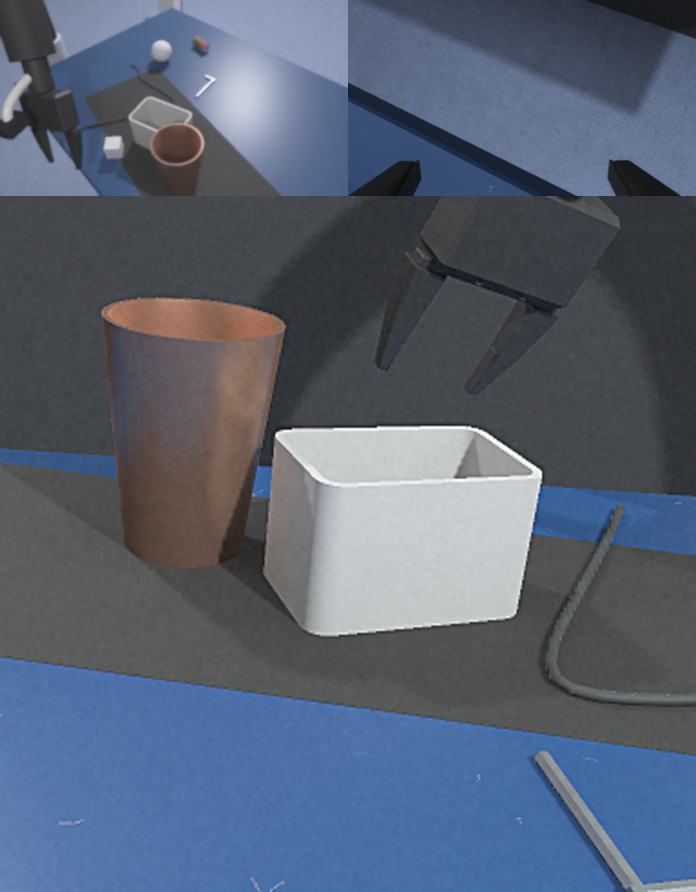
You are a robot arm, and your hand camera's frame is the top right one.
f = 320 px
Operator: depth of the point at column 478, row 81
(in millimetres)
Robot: The point at column 478, row 81 sits about 1146mm away.
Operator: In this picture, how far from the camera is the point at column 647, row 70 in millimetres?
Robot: Estimated at 1013mm.
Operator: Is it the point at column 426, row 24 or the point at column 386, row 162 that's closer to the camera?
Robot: Going with the point at column 386, row 162.
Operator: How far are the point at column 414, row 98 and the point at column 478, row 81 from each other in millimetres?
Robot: Close to 263mm.
